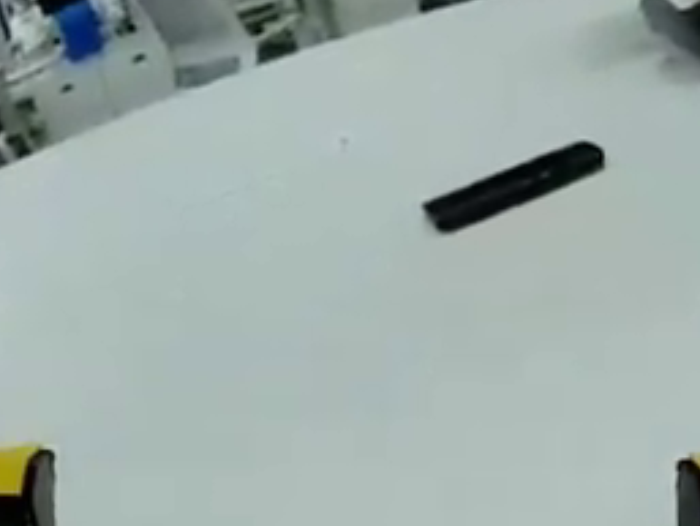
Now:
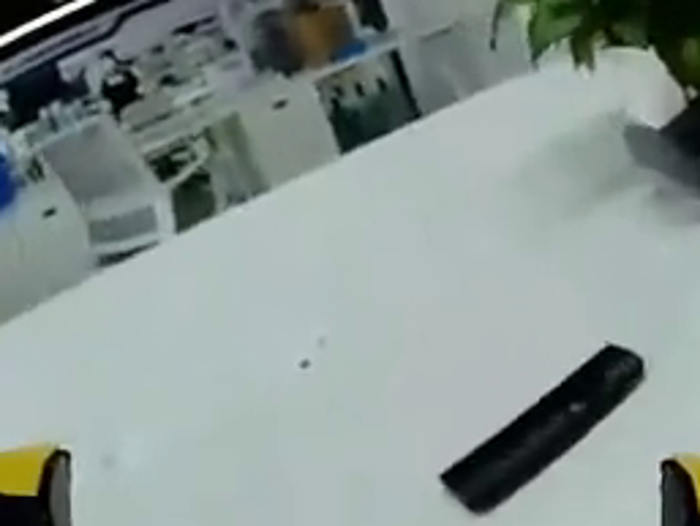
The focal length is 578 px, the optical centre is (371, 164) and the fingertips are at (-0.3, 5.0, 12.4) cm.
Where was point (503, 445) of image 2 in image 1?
[478, 191]
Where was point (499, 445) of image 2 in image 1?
[475, 191]
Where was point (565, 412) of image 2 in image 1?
[533, 177]
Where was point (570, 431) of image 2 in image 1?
[534, 188]
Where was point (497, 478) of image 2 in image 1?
[467, 209]
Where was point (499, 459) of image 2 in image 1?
[473, 198]
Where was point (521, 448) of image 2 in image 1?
[492, 193]
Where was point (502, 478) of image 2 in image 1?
[472, 210]
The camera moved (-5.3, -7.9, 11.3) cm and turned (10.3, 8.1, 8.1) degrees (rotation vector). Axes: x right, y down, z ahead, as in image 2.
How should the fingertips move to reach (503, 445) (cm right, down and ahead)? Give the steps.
Same point in image 1: (478, 191)
Lens distortion: too large to triangulate
Depth by eye ≈ 32.0 cm
Right of the camera ≈ 8.2 cm
Down from the camera ≈ 17.3 cm
Offset = (right, down, depth) - fingertips = (8.2, 17.3, 32.0) - (-0.3, 5.0, 12.4) = (8.5, 12.3, 19.6) cm
Would closing now pinch that exact spot? no
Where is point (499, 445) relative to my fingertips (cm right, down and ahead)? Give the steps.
Same point in image 1: (475, 191)
Lens distortion: too large to triangulate
Depth by eye ≈ 32.0 cm
Right of the camera ≈ 7.9 cm
Down from the camera ≈ 17.3 cm
Offset = (right, down, depth) - fingertips = (7.9, 17.3, 32.0) - (-0.3, 5.0, 12.4) = (8.2, 12.3, 19.6) cm
Would closing now pinch that exact spot? no
